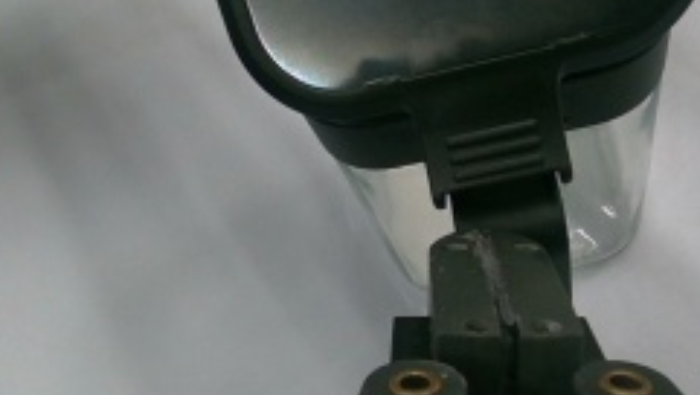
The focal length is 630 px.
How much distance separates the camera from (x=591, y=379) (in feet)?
0.22

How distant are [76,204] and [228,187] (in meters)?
0.06

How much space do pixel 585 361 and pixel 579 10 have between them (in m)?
0.06

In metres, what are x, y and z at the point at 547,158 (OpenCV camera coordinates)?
(0.033, -0.007, 0.104)

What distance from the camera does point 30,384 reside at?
8.55 inches

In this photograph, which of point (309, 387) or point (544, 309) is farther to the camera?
point (309, 387)

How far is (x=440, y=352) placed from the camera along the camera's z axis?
7.7 centimetres

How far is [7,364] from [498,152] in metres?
0.20

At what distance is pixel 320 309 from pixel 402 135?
0.311ft

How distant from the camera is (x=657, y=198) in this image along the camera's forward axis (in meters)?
0.17

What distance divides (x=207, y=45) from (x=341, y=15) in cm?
18.5

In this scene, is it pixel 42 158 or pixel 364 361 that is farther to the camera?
pixel 42 158

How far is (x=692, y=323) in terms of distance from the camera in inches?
6.01

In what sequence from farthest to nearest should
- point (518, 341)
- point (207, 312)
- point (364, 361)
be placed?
point (207, 312) → point (364, 361) → point (518, 341)

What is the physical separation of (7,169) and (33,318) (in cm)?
7.8

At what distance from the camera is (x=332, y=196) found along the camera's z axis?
0.22 m

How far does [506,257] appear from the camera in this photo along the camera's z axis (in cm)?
9.2

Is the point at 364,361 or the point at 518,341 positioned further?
the point at 364,361

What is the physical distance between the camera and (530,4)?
103 millimetres

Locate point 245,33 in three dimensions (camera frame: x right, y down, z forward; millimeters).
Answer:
(-17, -27, 111)

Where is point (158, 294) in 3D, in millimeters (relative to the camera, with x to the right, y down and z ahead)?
(-63, 33, 219)

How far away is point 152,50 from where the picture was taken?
29.1 centimetres

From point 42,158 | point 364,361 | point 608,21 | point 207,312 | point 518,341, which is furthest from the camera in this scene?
point 42,158
